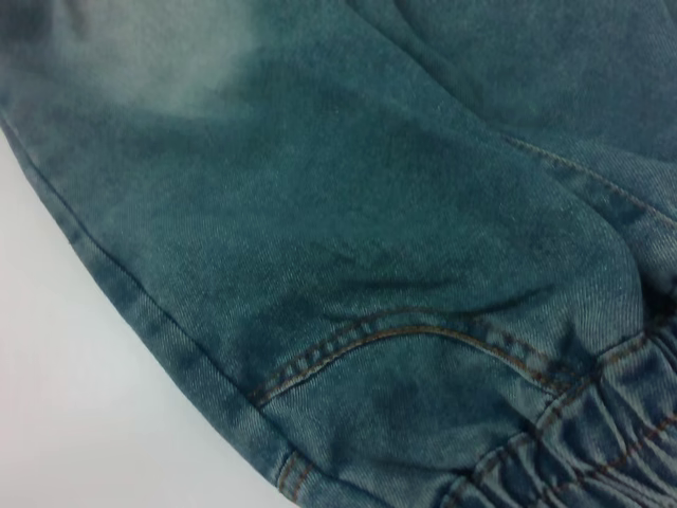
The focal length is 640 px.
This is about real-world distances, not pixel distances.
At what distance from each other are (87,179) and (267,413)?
6.03 inches

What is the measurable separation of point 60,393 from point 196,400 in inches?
2.56

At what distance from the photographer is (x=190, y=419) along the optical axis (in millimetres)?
253

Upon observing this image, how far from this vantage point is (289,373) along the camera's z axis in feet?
0.816

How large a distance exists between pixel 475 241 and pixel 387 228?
0.119ft

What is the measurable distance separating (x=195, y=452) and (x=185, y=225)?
0.322ft

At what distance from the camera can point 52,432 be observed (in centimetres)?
26.6

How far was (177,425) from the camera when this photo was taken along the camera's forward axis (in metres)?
0.254

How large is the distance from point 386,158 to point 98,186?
14.1 centimetres

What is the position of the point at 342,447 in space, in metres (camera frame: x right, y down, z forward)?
(-0.001, 0.069, 0.233)

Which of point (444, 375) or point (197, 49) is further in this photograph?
point (197, 49)

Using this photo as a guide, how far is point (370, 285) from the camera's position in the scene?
10.06 inches

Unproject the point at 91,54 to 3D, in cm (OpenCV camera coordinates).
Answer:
(-13.7, -10.9, 35.0)

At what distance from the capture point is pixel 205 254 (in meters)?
0.277

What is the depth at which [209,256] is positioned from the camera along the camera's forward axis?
276mm

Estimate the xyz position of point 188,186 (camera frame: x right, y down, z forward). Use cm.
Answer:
(-7.3, -3.2, 29.8)

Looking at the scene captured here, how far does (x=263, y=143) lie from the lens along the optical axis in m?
0.296

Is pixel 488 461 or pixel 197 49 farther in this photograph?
pixel 197 49

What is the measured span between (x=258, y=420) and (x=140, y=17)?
0.769ft

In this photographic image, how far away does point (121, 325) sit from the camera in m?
0.279
